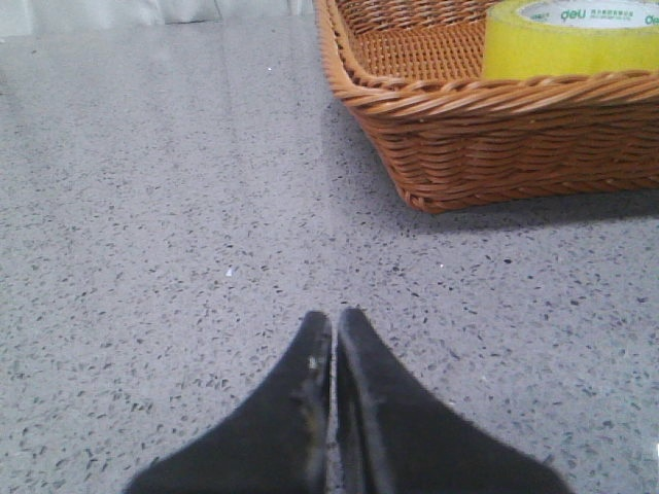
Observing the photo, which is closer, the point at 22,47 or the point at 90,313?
the point at 90,313

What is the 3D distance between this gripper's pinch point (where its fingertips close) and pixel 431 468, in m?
0.063

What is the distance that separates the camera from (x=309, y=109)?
353mm

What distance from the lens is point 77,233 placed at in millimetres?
244

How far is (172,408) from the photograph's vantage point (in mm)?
159

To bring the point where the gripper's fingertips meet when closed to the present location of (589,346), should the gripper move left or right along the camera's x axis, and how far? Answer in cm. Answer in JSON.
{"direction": "right", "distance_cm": 8.5}

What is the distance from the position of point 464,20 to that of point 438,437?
45.6cm

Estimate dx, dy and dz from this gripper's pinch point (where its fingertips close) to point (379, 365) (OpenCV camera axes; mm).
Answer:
(9, -10, -32)

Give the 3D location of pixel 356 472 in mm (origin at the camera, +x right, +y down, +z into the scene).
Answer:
(4, 34, 70)

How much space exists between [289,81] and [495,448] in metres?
0.372

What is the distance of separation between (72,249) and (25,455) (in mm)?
105

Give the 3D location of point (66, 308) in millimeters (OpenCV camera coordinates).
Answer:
(-103, 32, 200)

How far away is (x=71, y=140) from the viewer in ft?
1.100

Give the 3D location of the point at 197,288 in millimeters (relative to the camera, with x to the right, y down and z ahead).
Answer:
(-53, 25, 204)

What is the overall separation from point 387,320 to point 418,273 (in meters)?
0.029

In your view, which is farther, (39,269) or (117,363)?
(39,269)

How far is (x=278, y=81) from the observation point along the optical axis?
1.324 feet

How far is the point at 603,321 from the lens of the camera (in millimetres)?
176

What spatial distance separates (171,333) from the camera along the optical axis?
18.5 cm

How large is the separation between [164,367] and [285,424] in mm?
121

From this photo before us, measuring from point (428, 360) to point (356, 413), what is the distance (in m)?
0.100

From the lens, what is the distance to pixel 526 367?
162 mm

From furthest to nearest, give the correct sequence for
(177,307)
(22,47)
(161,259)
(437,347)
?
(22,47)
(161,259)
(177,307)
(437,347)

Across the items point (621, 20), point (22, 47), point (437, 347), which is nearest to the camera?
point (437, 347)

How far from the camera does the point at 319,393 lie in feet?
0.245

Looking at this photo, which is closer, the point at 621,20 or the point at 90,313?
the point at 90,313

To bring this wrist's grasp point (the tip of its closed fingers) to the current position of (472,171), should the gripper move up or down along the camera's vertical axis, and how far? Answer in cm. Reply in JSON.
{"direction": "up", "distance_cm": 5.6}
